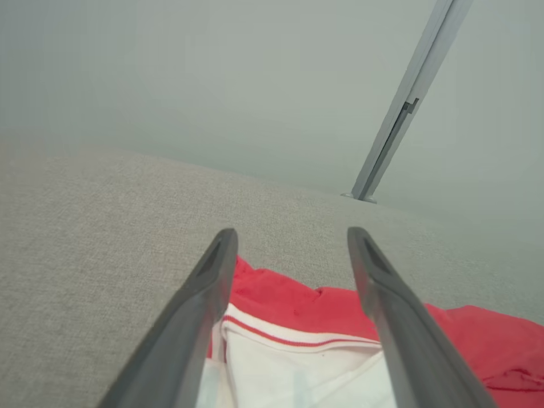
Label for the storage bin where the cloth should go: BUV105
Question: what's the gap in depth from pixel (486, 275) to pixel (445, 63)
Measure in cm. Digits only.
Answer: 25.9

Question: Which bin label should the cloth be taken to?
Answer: The cloth should go to the bin labelled BUV105.

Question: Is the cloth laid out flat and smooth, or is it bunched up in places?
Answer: The cloth is bunched and wrinkled in places.

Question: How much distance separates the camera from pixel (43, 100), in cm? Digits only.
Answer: 62.4

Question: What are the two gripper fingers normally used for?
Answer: They are used to pinch and hold objects so they can be moved.

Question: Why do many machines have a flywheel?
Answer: A flywheel stores energy as it spins, which helps keep the machine's speed steady.

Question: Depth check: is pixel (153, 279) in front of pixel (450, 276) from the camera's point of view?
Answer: yes

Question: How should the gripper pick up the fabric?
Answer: Pinch a raised fold gently, then lift slowly.

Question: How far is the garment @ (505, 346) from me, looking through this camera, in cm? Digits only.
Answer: 19.1

